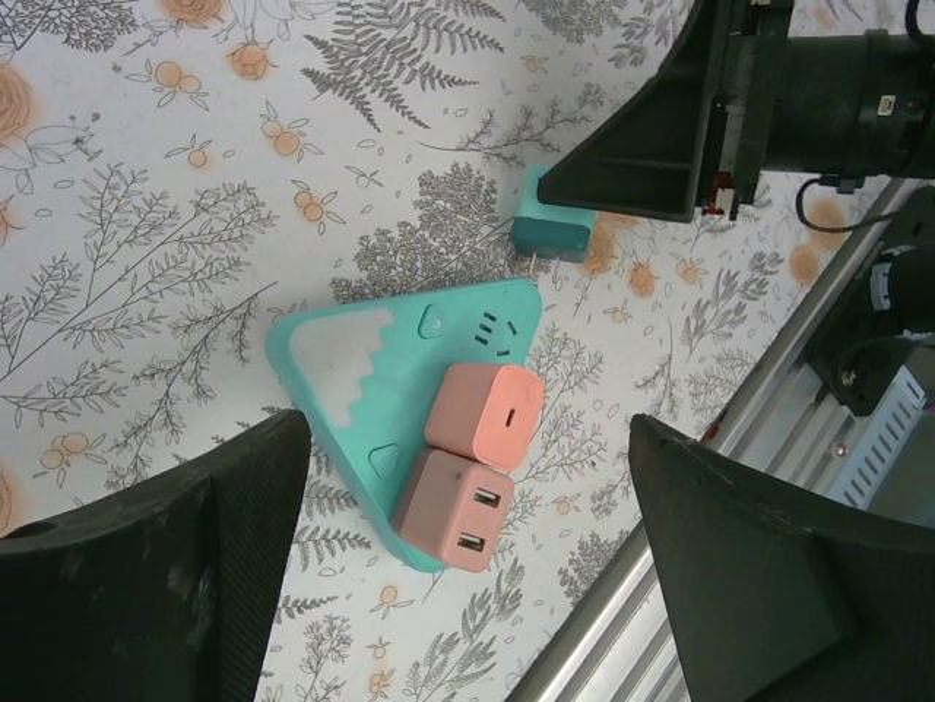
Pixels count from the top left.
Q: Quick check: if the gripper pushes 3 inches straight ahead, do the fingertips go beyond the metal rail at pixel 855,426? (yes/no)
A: No
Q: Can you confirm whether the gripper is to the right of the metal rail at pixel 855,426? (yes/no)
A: No
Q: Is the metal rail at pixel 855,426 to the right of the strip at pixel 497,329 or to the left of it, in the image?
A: Right
